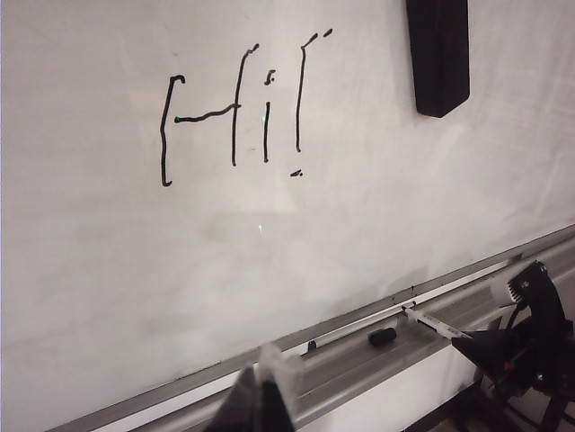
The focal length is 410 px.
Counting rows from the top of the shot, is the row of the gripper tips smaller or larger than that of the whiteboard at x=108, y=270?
Larger

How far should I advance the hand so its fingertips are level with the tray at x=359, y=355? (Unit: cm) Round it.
28 centimeters

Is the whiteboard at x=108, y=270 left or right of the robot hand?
Left

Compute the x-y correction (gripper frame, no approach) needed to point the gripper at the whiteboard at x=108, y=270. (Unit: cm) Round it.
13 centimeters to the left, 9 centimeters down

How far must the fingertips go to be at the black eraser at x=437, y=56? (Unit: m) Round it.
0.35 meters

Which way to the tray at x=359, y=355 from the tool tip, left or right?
Right

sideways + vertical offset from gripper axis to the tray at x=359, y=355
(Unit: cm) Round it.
8 centimeters to the right, 29 centimeters down

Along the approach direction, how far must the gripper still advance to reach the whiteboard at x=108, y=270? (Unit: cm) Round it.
17 centimeters

